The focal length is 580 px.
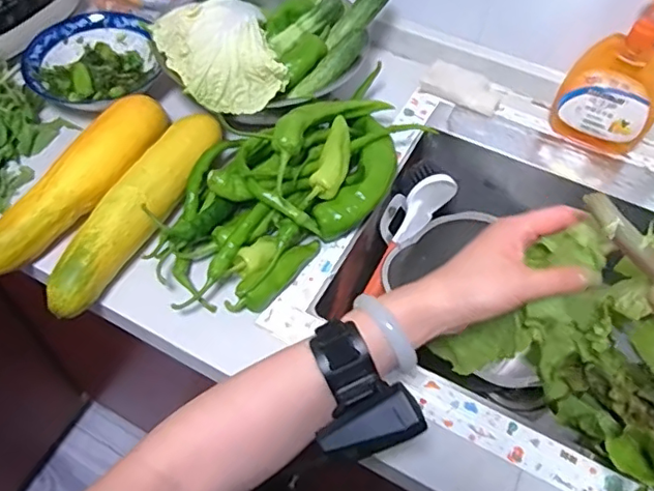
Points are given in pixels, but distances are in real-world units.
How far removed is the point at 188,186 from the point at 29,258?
17.5 cm

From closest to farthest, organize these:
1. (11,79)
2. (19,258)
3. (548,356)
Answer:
(548,356)
(19,258)
(11,79)

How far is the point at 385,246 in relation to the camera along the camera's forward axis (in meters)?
0.722

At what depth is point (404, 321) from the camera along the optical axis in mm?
415

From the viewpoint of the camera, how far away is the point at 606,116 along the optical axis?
0.685 meters

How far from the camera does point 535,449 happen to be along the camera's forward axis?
20.16 inches

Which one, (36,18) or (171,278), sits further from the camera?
(36,18)

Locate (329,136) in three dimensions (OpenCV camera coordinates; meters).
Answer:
(0.002, -0.115, 0.614)

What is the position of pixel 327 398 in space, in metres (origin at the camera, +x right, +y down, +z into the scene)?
(0.000, 0.106, 0.402)

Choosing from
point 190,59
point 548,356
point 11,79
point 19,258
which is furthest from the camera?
point 11,79

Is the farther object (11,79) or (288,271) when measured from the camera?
(11,79)

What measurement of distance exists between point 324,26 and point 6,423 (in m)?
0.731

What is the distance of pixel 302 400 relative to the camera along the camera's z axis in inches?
15.45

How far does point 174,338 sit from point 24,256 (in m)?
0.170

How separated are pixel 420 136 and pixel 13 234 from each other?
46.6 cm

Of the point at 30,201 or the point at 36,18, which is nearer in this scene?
the point at 30,201

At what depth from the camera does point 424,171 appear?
2.334ft

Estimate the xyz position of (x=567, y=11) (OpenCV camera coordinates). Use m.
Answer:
(0.324, -0.314, 0.793)

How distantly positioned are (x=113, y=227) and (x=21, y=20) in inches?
14.08

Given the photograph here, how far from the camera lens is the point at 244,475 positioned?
1.243 ft

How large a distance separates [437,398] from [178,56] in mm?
452

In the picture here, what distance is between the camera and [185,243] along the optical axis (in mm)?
583

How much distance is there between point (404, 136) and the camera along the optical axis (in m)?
0.715
